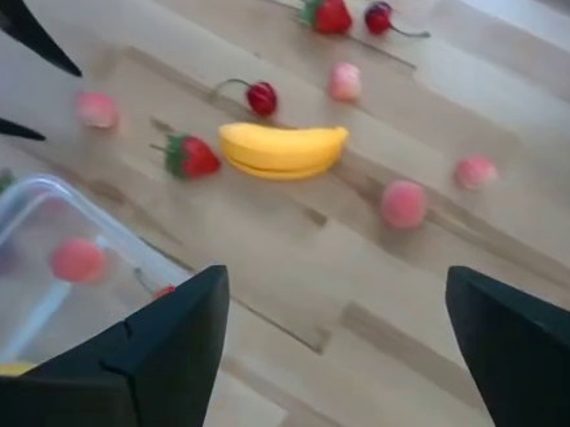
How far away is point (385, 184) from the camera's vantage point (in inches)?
12.61

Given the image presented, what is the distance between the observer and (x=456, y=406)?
28.1cm

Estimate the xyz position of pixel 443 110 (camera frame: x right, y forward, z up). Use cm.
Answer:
(12.5, 32.9, 8.1)

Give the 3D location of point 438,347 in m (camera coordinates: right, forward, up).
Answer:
(0.107, 0.291, -0.094)

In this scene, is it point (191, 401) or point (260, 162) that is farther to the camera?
point (260, 162)

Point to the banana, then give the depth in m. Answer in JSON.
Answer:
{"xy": [283, 148], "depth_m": 0.303}

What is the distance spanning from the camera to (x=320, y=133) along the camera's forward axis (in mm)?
311

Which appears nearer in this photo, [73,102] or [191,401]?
[191,401]

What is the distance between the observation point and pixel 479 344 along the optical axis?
0.090 metres

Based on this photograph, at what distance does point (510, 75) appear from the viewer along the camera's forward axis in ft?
1.086

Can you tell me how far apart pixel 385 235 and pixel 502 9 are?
21.8cm

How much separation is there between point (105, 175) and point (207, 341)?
0.290 metres

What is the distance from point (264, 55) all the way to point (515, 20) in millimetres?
211

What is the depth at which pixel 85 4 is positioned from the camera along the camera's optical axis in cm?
38.3

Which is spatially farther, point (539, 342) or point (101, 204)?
point (101, 204)

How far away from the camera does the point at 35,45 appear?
29.5 cm

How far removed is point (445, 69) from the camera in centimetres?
33.7

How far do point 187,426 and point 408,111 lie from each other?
0.303m
